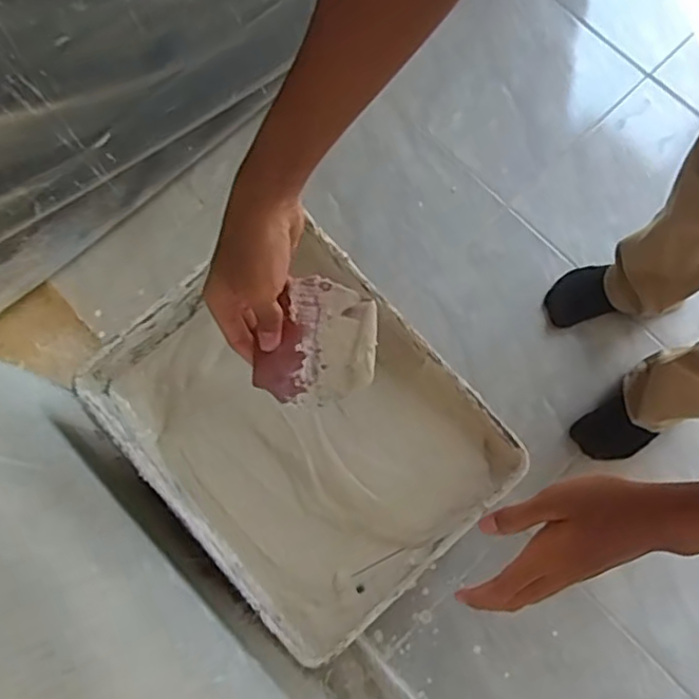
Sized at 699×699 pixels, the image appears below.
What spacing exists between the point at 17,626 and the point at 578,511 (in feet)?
1.092

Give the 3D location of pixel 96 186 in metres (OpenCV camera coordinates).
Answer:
(-0.390, -0.255, 1.085)

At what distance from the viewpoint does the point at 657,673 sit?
3.214ft

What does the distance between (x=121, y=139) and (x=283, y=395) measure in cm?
69.8

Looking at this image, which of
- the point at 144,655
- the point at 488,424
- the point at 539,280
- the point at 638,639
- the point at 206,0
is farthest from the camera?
the point at 539,280

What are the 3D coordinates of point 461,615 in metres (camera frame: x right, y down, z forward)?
(0.182, 0.423, 1.042)

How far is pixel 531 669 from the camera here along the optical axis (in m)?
1.015

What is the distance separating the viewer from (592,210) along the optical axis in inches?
45.84

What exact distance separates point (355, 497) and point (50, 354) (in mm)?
824

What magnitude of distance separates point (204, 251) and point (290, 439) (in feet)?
2.349

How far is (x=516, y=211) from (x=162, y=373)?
0.748 meters

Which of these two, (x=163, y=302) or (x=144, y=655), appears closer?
(x=144, y=655)

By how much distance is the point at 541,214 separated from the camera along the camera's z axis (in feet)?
3.872

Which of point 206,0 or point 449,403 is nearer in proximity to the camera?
point 449,403

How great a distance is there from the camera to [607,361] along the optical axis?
3.643ft

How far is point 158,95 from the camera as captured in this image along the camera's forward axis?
3.325ft

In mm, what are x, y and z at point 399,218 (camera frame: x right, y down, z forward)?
(95, -239, 1200)

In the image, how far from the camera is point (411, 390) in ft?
2.097

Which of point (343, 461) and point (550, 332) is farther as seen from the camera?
point (550, 332)

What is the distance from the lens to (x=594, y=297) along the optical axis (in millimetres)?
1114

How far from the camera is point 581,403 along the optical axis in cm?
109.1

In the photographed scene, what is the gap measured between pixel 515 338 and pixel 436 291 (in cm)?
15.9

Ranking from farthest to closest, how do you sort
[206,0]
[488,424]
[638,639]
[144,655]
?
[638,639]
[206,0]
[488,424]
[144,655]
